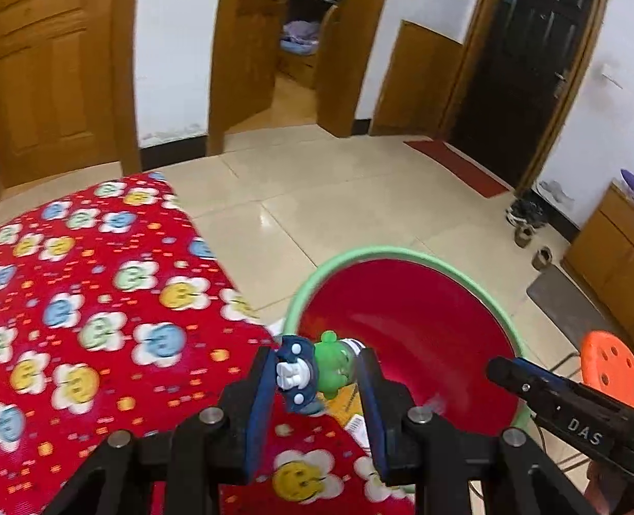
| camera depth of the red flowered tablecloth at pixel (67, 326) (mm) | 185 |
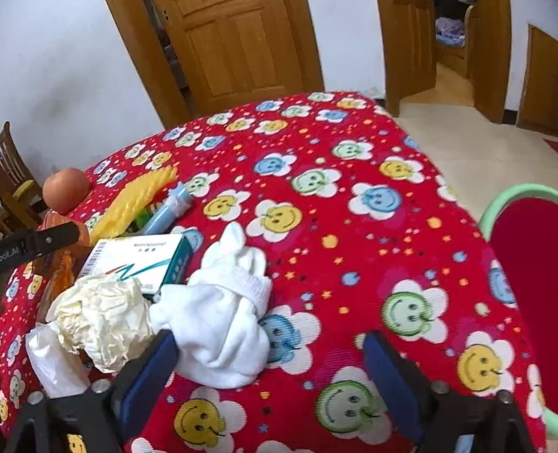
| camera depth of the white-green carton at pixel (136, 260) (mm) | 156 |
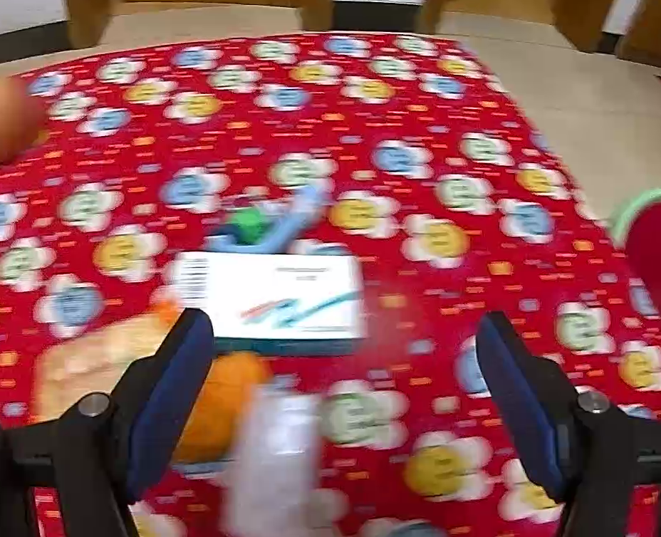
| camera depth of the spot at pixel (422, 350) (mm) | 223 |
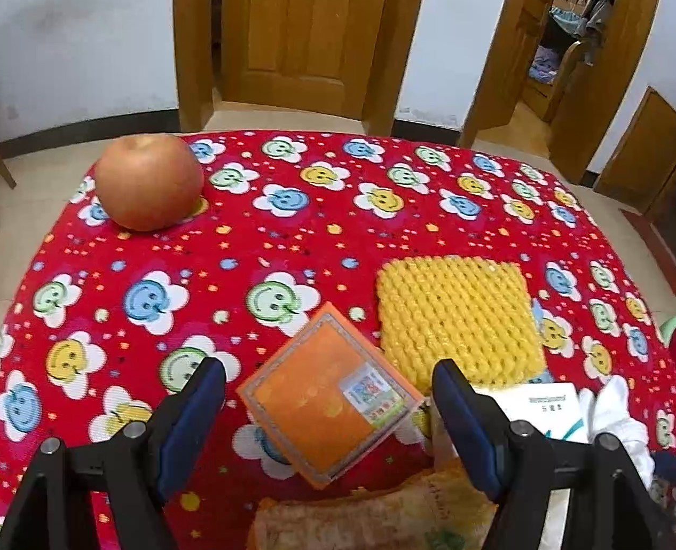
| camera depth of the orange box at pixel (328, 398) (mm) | 91 |
